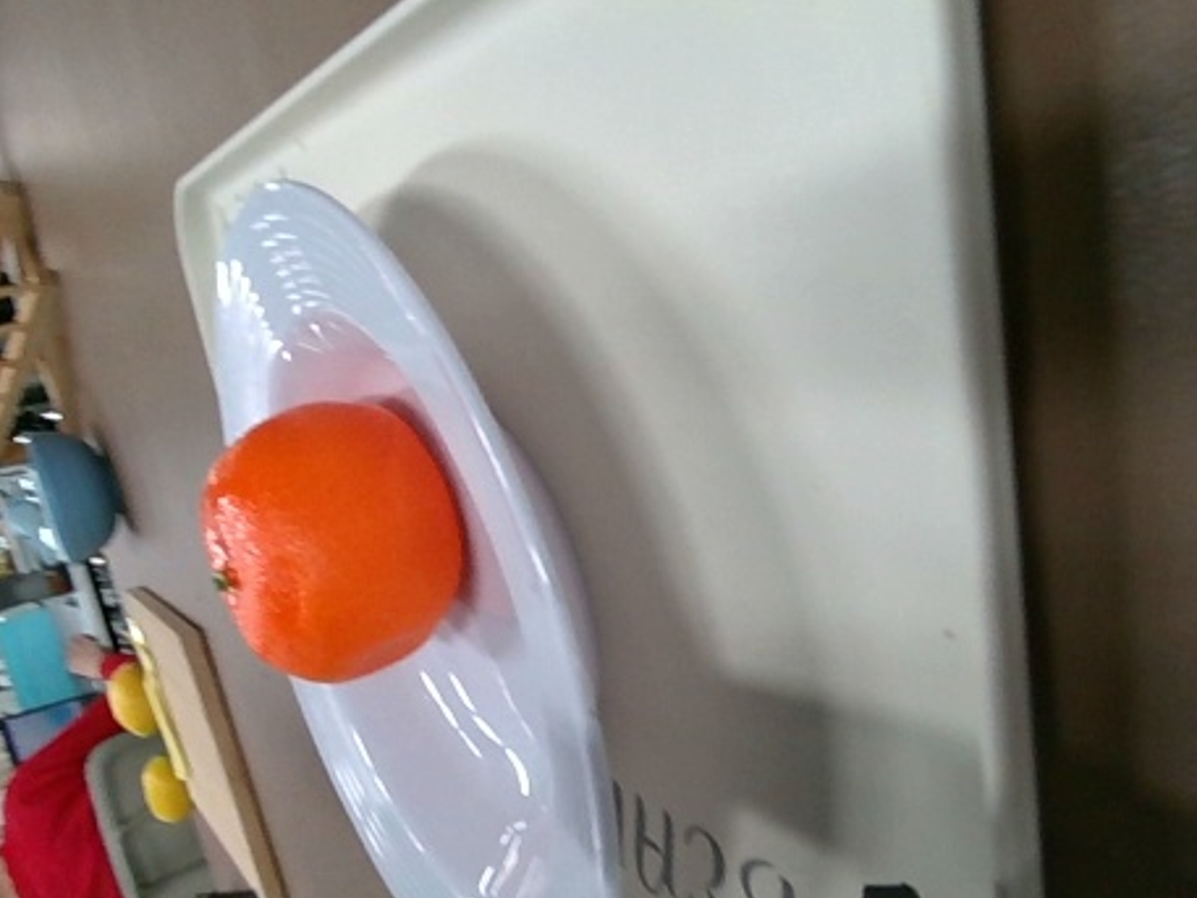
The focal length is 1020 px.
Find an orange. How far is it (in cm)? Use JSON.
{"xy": [331, 527], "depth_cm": 23.1}
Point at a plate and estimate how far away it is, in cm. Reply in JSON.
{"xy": [459, 752], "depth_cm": 29.1}
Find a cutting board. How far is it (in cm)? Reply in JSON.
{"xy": [174, 653], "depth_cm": 83.0}
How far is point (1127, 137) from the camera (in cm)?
11.0
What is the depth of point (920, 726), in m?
0.157
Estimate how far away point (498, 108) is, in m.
0.206
